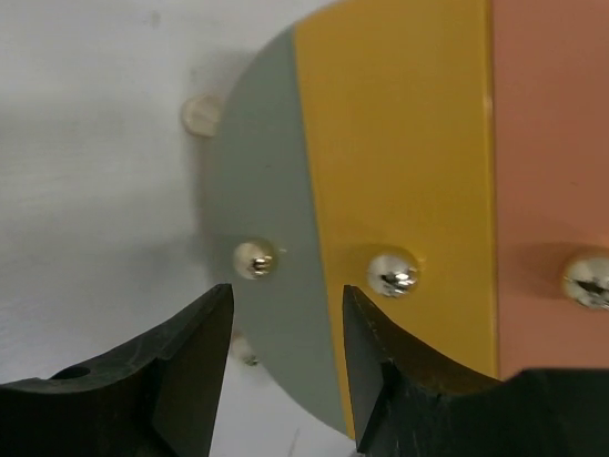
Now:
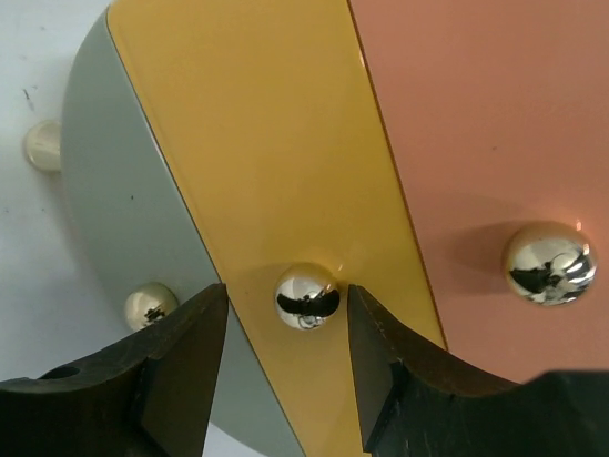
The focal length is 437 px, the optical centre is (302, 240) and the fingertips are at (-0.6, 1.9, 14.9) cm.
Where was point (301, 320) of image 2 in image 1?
[384, 288]
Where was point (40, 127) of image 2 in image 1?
[200, 98]
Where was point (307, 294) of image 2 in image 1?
[392, 271]
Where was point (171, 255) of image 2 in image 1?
[285, 219]
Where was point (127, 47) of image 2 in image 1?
[302, 55]
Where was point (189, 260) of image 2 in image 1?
[296, 229]
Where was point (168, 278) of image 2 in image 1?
[274, 239]
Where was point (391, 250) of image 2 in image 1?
[472, 249]
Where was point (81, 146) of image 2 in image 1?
[239, 119]
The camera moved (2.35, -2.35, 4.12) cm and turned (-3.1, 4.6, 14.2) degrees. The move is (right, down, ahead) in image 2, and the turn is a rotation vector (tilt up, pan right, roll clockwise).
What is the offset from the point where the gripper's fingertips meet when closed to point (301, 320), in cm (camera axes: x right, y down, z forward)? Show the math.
In image 1: (384, 288)
Lens distortion: small
Without the rotation = (384, 288) rotated by (3.1, -4.6, -14.2) degrees = (354, 247)
Parallax in y = 247 − 320 = -73 px
Pixels from centre = 247 − 240 = 7 px
Depth = (focal length × move down − pixels from centre × move ahead) ÷ parallax = (437 × (-2.35) − 7 × 4.12) ÷ (-73) = (-1026.95 − 28.84) ÷ (-73) = -1055.79 ÷ (-73) = 14.5 cm
Right of the camera = (x − centre x) × depth ÷ focal length = (301 − 302) × 14.5 ÷ 437 = 0.0 cm
Down from the camera = (y − centre y) × depth ÷ focal length = (320 − 240) × 14.5 ÷ 437 = 2.7 cm
From the fingertips = (right, down, depth) − fingertips = (0.0, 2.7, 14.5) − (-0.6, 1.9, 14.9) = (0.6, 0.8, -0.4) cm
Between the fingers? yes
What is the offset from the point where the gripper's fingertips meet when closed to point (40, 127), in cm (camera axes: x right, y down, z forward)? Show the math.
In image 1: (200, 98)
Lens distortion: small
Without the rotation = (200, 98) rotated by (3.1, -4.6, -14.2) degrees = (124, 103)
Parallax in x = 124 − 40 = 84 px
Pixels from centre = 124 − 302 = -178 px
Depth = (focal length × move right − pixels from centre × move ahead) ÷ parallax = (437 × 2.35 − (-178) × 4.12) ÷ 84 = (1026.95 − (-733.36)) ÷ 84 = 1760.31 ÷ 84 = 21.0 cm
Right of the camera ≈ -12.8 cm
Down from the camera ≈ -5.6 cm
From the fingertips = (right, down, depth) − fingertips = (-12.8, -5.6, 21.0) − (-0.6, 1.9, 14.9) = (-12.2, -7.5, 6.1) cm
Between the fingers? no
